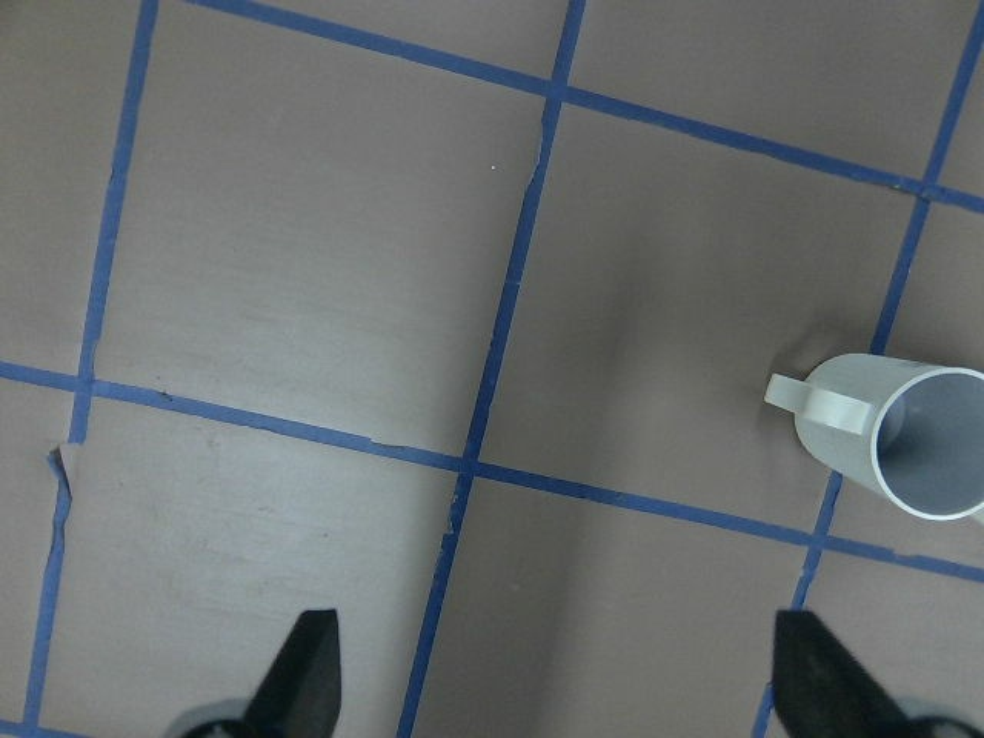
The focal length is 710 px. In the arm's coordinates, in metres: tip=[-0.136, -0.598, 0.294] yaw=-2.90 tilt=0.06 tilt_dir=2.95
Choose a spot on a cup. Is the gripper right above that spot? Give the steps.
Cup: pixel (897, 423)
Where the gripper would land: (489, 401)
Gap right in the image ~ 0.266 m
Gap up in the image ~ -0.018 m
Image right, in the arm's axes = (cos(yaw), sin(yaw)) = (cos(-2.90), sin(-2.90)) = (-0.971, -0.239)
Image up, in the arm's axes = (-sin(yaw), cos(yaw)) = (0.239, -0.971)
Move = gap right * image right + gap up * image up = 0.266 * (-0.971, -0.239) + (-0.018) * (0.239, -0.971) = (-0.263, -0.046) m
Target = tip + move = (-0.136, -0.598) + (-0.263, -0.046) = (-0.399, -0.644) m
Length of the move = sqrt((-0.263)**2 + (-0.046)**2) = 0.267 m
Lined up (within 0.02 m)? 0.267 >= 0.02, so no
